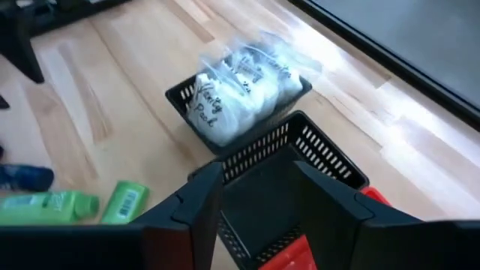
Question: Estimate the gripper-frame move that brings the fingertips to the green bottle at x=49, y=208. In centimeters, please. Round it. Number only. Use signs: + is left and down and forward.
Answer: [21, 11, 12]

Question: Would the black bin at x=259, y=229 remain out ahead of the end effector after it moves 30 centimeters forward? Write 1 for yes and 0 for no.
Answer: 0

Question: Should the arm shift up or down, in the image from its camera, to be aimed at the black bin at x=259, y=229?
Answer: down

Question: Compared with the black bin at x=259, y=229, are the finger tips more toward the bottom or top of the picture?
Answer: top

